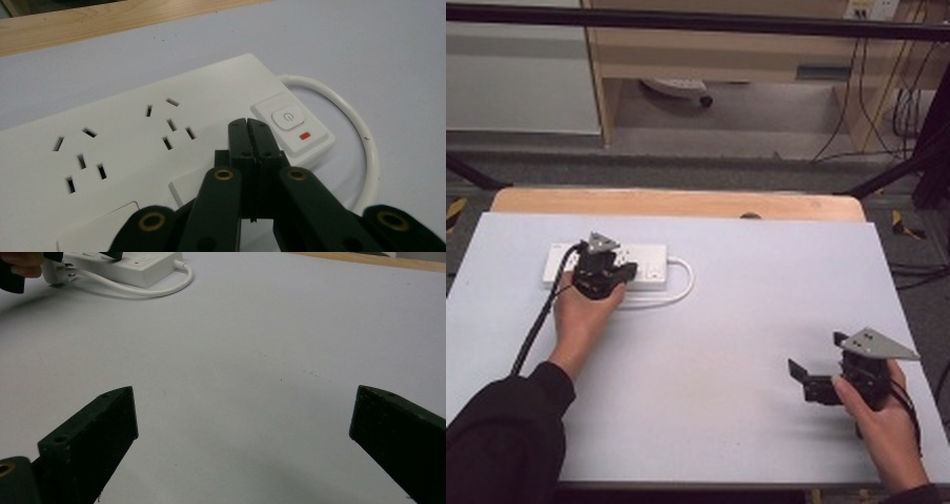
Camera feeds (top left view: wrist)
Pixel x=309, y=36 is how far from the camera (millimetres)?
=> Pixel x=309, y=36 lies at roughly 228 mm from the camera.
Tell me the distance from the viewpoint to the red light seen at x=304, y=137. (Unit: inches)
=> The red light seen at x=304, y=137 lies at roughly 4.8 in from the camera.
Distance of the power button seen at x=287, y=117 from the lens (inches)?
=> Along the camera's viewing axis, the power button seen at x=287, y=117 is 5.0 in out.
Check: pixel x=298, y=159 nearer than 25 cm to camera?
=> yes
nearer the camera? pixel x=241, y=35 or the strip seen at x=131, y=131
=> Between pixel x=241, y=35 and the strip seen at x=131, y=131, the one more in the foreground is the strip seen at x=131, y=131.
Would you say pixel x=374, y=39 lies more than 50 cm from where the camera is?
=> no
